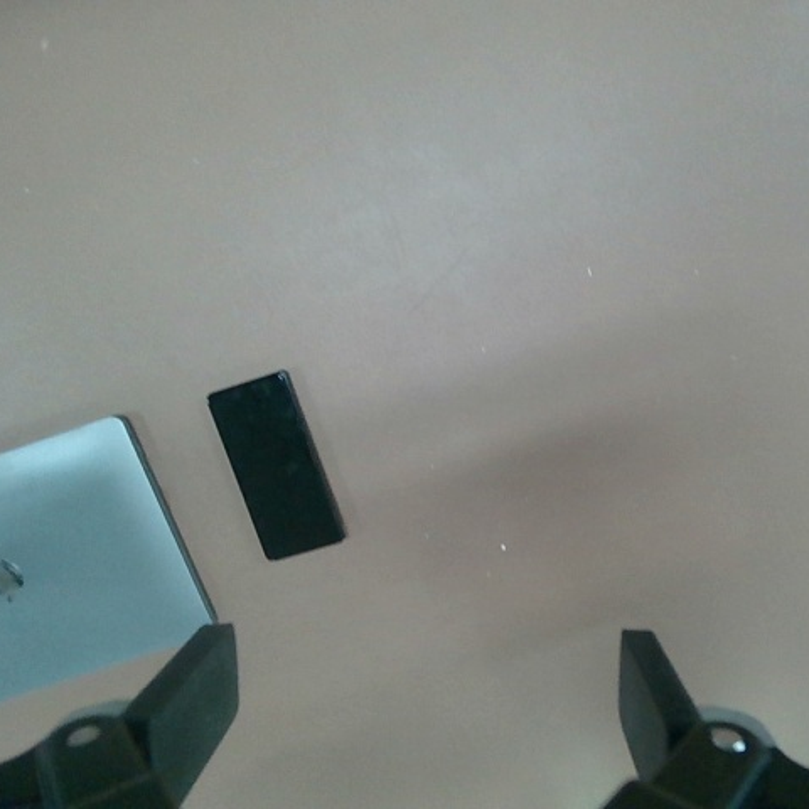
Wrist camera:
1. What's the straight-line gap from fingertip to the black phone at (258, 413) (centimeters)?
42.7
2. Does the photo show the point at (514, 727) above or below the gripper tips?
below
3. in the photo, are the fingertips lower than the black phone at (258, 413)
yes
